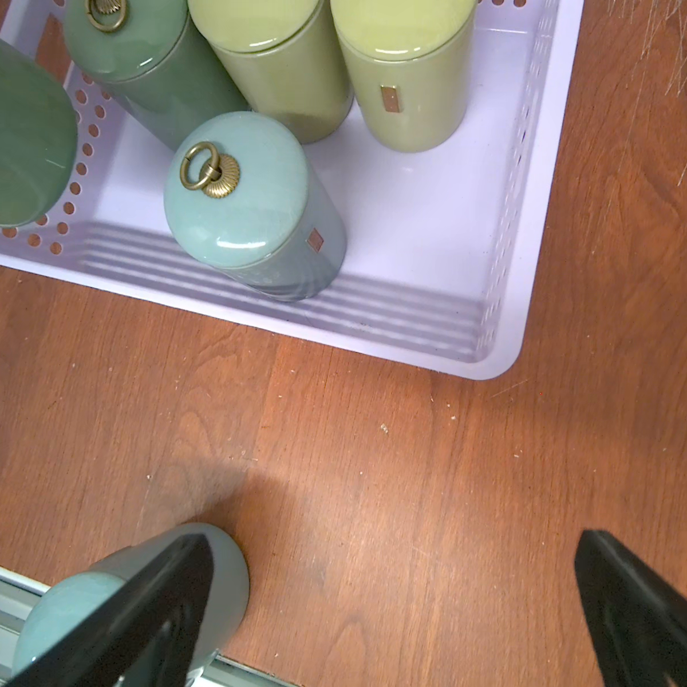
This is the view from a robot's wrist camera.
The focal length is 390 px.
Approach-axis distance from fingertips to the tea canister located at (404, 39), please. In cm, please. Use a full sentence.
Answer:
For the fingertips to be even with the tea canister located at (404, 39), the arm must advance 17.3 cm.
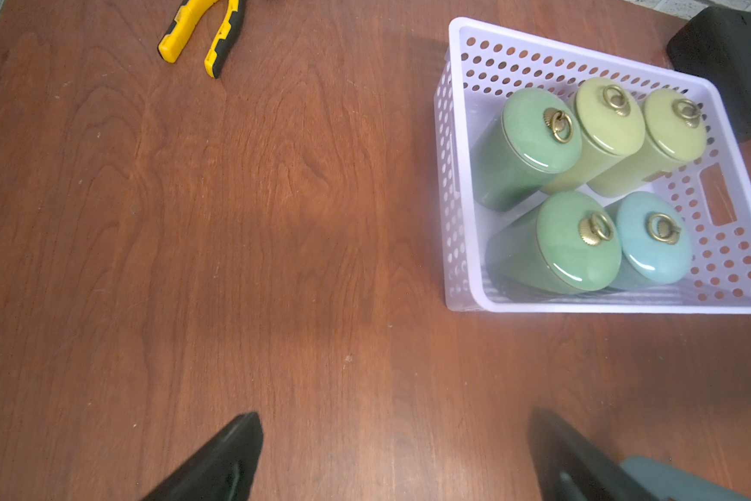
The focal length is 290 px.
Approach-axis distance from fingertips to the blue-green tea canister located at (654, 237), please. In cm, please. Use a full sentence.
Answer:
For the fingertips to be even with the blue-green tea canister located at (654, 237), the arm must advance 15.8 cm.
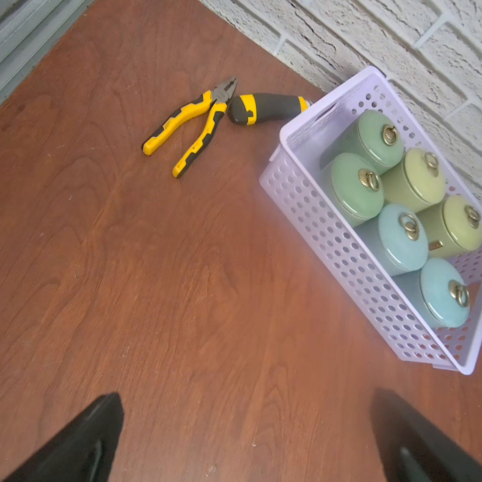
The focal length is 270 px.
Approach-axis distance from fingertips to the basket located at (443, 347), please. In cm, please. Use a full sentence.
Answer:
For the fingertips to be even with the basket located at (443, 347), the arm must advance 17.0 cm.
